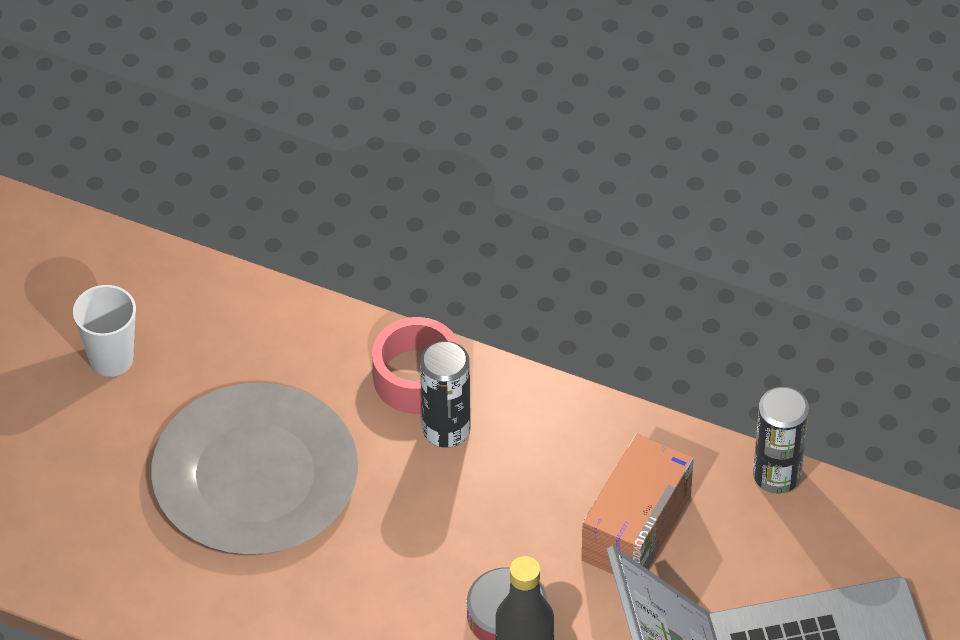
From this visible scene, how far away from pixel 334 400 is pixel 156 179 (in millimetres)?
1397

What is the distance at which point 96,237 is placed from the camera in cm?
437.1

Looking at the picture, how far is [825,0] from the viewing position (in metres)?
5.760

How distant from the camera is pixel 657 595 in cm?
394.6

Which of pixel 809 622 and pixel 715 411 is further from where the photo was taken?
pixel 715 411

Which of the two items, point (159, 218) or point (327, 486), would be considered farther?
point (159, 218)

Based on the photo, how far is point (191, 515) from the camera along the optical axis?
413.3 centimetres

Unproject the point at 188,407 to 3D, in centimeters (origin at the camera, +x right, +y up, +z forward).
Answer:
(-32.0, -9.6, 421.2)

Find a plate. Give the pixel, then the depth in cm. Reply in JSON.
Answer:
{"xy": [254, 468], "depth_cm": 417.7}

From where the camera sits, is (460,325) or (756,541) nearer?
(756,541)

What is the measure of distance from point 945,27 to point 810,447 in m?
0.796

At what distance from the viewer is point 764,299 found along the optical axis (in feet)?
17.816

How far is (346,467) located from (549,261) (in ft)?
4.435

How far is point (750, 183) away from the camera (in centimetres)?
555.4

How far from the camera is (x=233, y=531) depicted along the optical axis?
412.2 cm

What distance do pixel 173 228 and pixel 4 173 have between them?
27.1cm

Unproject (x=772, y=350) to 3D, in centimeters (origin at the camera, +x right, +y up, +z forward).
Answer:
(41.1, -4.3, 537.8)

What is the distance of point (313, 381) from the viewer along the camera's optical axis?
425.0 centimetres
